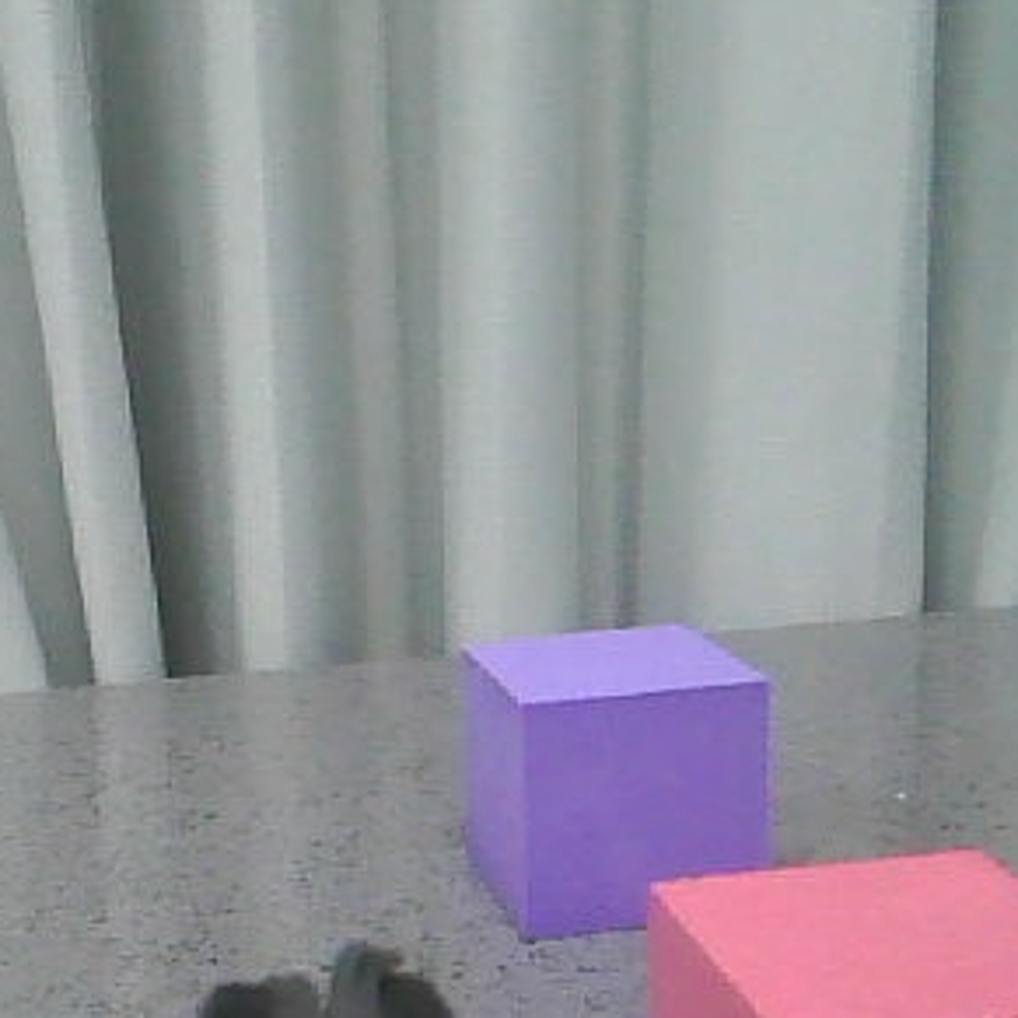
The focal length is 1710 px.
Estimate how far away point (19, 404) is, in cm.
65.2
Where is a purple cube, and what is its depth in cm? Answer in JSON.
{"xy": [617, 743], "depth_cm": 40.0}
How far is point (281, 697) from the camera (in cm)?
62.8
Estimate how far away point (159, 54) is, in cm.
62.7
